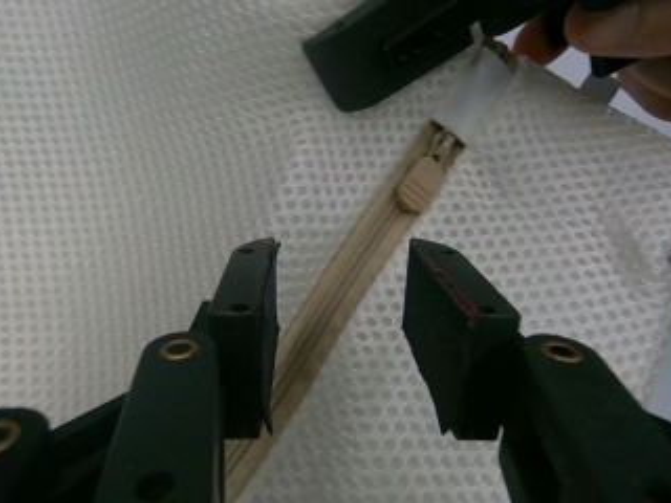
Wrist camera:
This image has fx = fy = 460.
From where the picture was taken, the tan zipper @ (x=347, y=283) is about 13.7 centimetres away.
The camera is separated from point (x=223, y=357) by 7.2 centimetres.
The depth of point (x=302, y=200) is 14.0 centimetres.
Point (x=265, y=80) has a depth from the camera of 14.2 centimetres.
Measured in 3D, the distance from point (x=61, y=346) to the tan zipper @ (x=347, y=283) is 9.0 centimetres.
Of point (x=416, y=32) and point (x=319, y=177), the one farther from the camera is point (x=319, y=177).
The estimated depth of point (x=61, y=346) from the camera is 13.4 centimetres.
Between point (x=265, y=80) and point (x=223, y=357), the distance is 10.0 centimetres.
